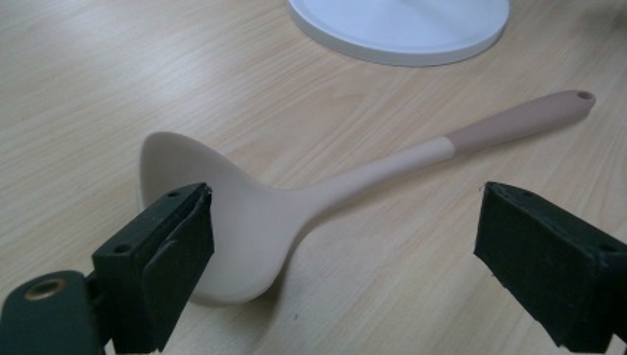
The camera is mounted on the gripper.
So how far away from us is the ladle at 244,215 in this picture? (Unit: inches) Answer in JSON.
=> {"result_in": 6.7}
Can you tell how far the surface at 420,230 is from the camera? (Unit: inches) Answer in JSON.
=> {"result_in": 6.8}
Report the depth value at the surface at 614,129. (Unit: inches) Answer in JSON.
=> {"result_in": 8.6}
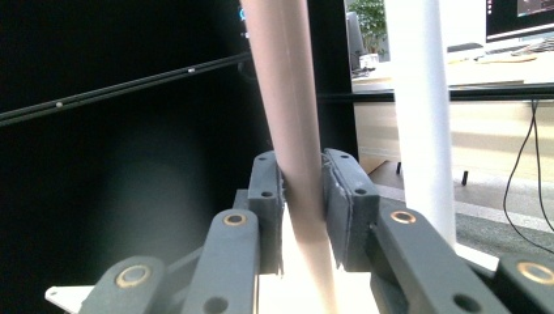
So how far away from us is the white pole at 421,118 in this picture? (Unit: inches) Answer in JSON.
=> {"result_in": 4.1}
Can you tell how far the surface at 208,151 is from the camera? (Unit: inches) Answer in JSON.
=> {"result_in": 54.2}
Report the depth value at the surface at 80,274. (Unit: inches) Answer in JSON.
=> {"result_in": 43.6}
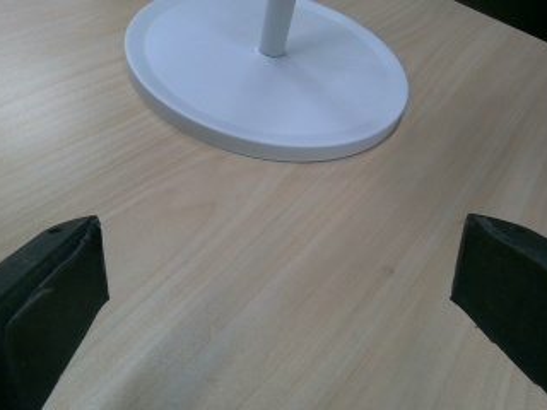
So how far away from us is the surface at 431,267 in this picture? (Unit: inches) Answer in JSON.
=> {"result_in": 7.7}
Can you tell how far the surface at 286,188 is from the camera? (Unit: inches) Answer in JSON.
=> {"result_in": 8.1}
Report the depth value at the surface at 88,199. (Unit: inches) Answer in JSON.
=> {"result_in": 6.7}
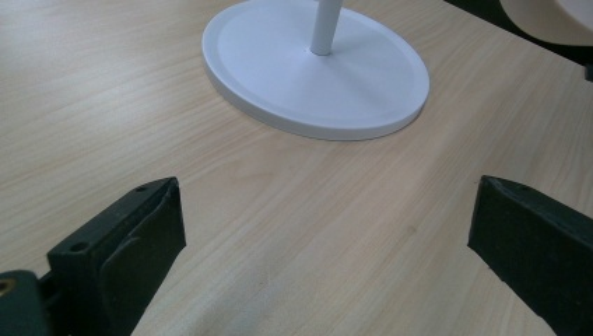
So how far away from us is the surface at 343,308 in this picture? (Unit: inches) Answer in JSON.
=> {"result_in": 5.8}
Can you tell how far the surface at 368,304 is from the camera? (Unit: inches) Answer in JSON.
=> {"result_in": 5.9}
Report the depth value at the surface at 470,136. (Unit: inches) Answer in JSON.
=> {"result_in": 9.9}
